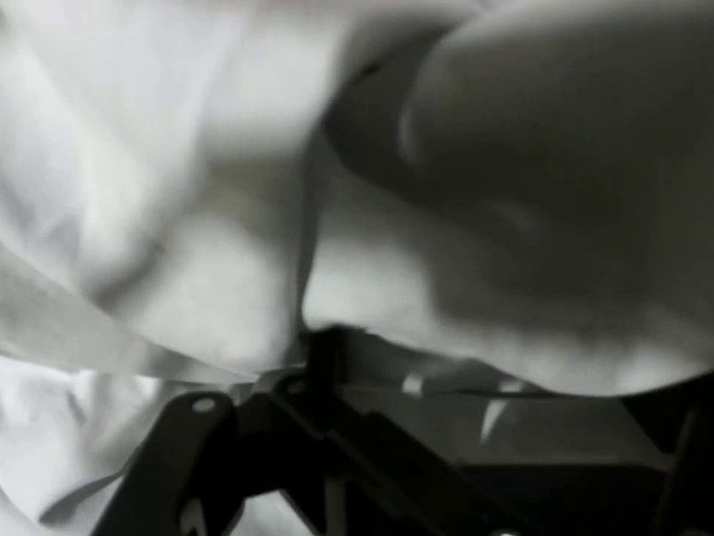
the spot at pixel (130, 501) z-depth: 0.084 meters
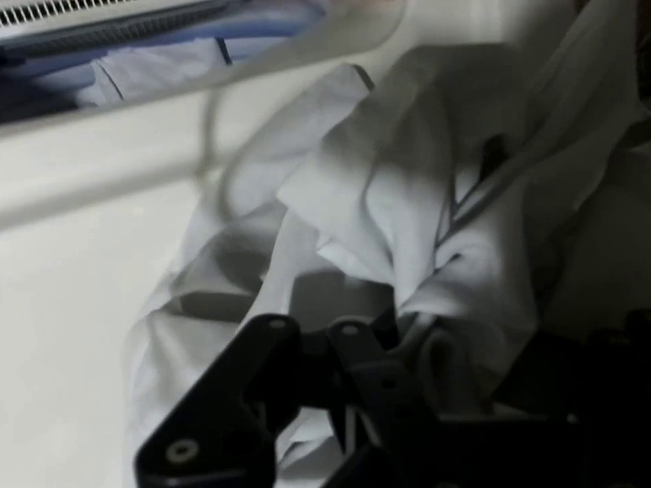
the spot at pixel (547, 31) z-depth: 0.326 meters
